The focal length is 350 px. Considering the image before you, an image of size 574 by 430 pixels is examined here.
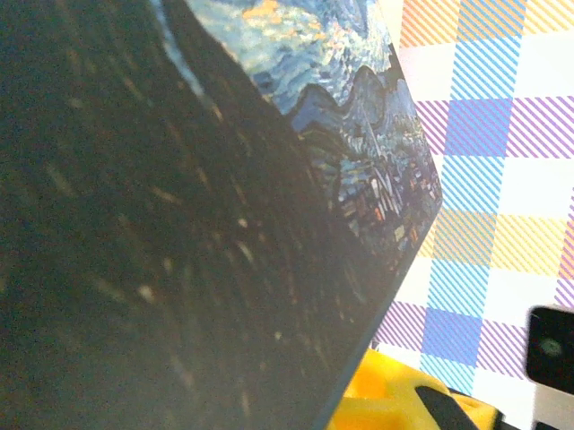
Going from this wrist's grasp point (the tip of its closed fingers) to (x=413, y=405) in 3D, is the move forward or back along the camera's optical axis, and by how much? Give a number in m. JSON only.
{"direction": "back", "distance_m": 0.036}

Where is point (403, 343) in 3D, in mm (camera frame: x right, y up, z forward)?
(223, -234, 643)

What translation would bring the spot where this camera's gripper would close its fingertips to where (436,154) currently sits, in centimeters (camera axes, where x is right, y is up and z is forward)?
(25.6, 13.8, 48.9)

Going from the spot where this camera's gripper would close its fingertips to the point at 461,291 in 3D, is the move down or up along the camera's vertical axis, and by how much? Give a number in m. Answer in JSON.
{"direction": "down", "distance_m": 0.092}

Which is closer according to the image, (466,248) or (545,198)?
(545,198)

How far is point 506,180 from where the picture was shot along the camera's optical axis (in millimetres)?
540

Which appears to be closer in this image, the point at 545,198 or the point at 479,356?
the point at 545,198

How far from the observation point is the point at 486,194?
0.555m

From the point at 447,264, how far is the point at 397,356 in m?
0.200

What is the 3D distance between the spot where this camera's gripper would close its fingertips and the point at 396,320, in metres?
0.610

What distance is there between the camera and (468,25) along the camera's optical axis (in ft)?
1.775

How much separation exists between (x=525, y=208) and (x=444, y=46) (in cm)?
28.5

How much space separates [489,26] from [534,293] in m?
0.415

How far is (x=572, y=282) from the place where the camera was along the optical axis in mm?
514

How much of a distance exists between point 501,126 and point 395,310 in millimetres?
353

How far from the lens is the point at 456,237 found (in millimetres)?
582

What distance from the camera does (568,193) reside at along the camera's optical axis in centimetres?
50.6

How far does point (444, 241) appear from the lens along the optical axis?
0.591 meters

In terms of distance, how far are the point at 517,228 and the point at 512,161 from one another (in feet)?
0.341

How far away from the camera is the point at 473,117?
21.71 inches

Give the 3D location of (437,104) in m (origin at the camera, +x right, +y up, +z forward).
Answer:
(0.255, 0.184, 0.574)

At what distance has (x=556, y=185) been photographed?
51.1 cm

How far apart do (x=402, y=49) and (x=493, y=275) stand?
0.402m

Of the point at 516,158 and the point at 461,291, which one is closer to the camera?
the point at 516,158

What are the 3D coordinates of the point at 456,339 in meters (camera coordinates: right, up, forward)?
(0.299, -0.213, 0.599)
